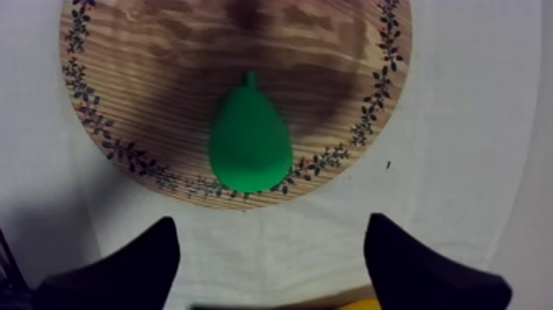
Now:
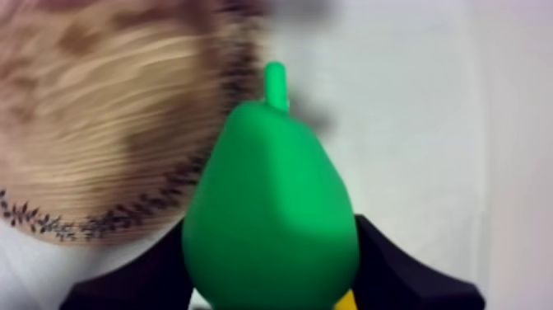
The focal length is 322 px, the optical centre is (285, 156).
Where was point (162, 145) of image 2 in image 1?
[294, 137]
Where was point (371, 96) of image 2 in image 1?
[452, 153]
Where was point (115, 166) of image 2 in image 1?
hidden
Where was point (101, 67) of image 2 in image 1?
[265, 48]
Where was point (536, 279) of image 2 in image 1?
out of view
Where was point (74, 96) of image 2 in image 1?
[228, 62]
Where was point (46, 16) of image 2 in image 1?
out of view
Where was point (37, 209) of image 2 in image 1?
[144, 152]
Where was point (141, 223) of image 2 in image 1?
[247, 196]
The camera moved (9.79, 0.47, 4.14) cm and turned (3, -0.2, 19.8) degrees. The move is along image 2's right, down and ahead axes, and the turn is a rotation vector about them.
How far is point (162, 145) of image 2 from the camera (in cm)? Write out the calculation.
Match in image 1: (294, 137)
Lens distortion: too large to triangulate
Depth by eye ≈ 22.9 cm
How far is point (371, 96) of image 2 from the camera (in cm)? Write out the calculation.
Match in image 1: (452, 153)
Lens distortion: too large to triangulate
Depth by eye ≈ 27.5 cm
